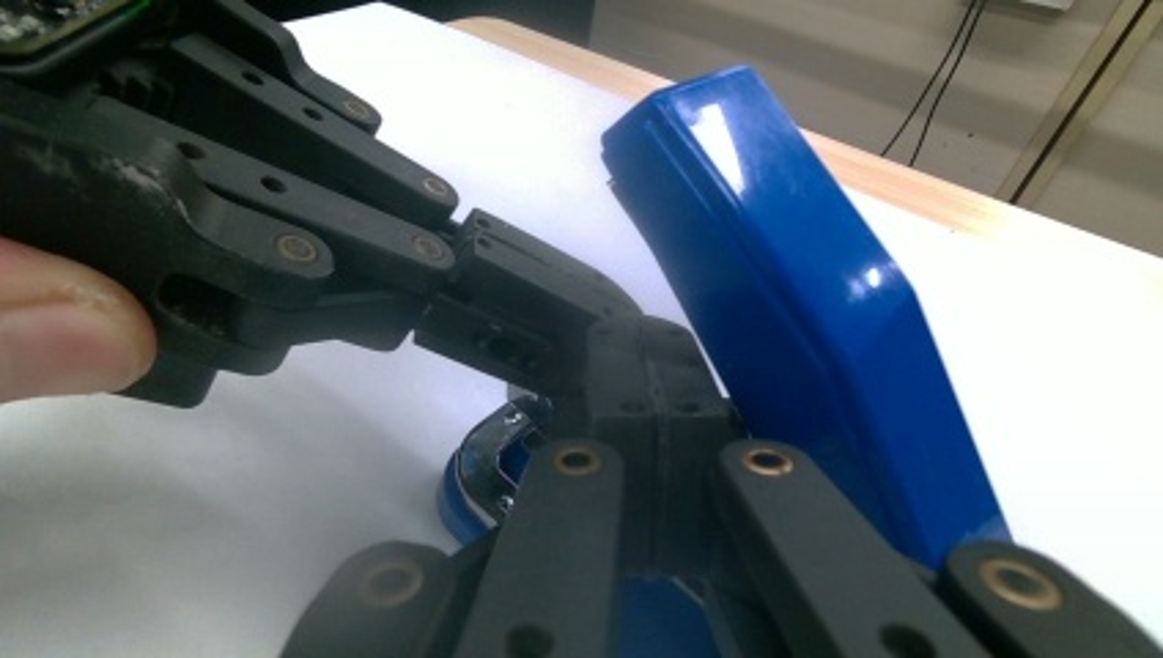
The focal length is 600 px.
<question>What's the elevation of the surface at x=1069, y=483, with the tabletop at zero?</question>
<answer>0 millimetres</answer>
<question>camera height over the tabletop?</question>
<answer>130 millimetres</answer>
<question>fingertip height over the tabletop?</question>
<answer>49 millimetres</answer>
